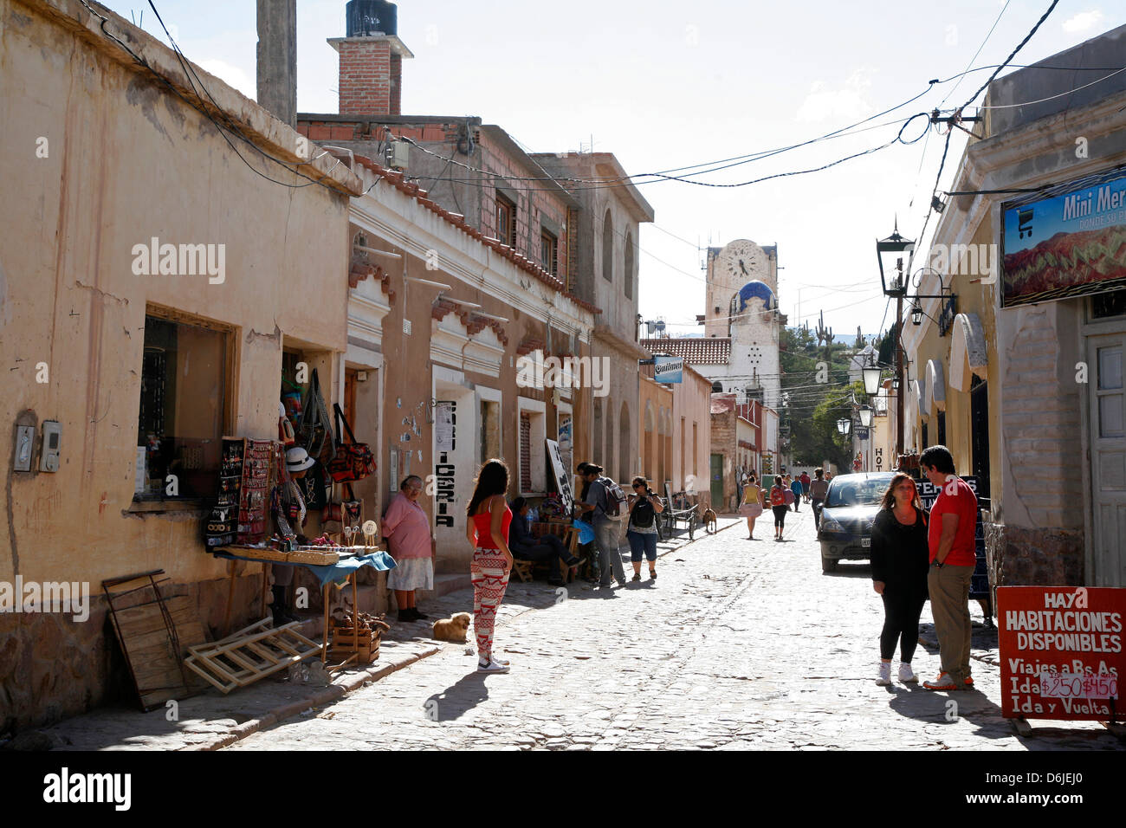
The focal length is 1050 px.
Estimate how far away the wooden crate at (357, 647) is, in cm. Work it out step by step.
Edge pixels: (329, 644), (380, 644)
Physical size ≈ 40.3 cm
Apparent size = 380 − 329 = 51 px
Depth = focal length × physical size ÷ apparent size = 1050 × 40.3 ÷ 51 = 829.7 cm
